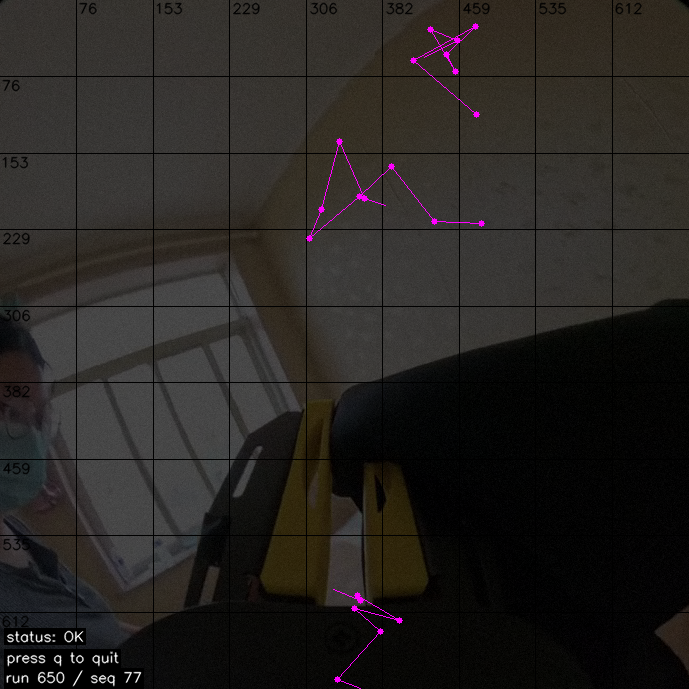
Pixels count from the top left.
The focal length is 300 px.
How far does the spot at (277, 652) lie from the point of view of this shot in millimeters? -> 31 mm
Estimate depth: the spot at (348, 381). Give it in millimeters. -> 2257 mm
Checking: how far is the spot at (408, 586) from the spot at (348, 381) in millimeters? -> 2219 mm
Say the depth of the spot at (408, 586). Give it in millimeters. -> 49 mm
